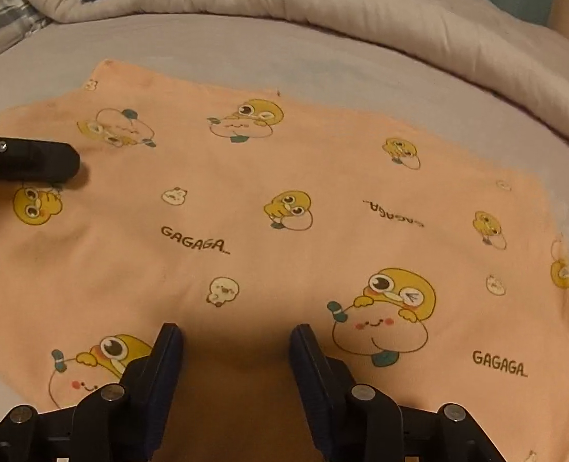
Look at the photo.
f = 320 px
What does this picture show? A peach-coloured cloth printed with cartoon ducks lies spread out on a pale surface, with black gripper fingers in front of it.
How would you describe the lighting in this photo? The lighting is dim and warm, with darker shadow near the bottom.
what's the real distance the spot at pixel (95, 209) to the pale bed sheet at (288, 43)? 8.3 inches.
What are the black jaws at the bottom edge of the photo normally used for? gripping and picking things up
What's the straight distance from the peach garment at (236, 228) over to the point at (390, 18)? 10.2 inches.
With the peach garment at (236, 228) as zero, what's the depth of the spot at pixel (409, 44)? 4.6 inches.
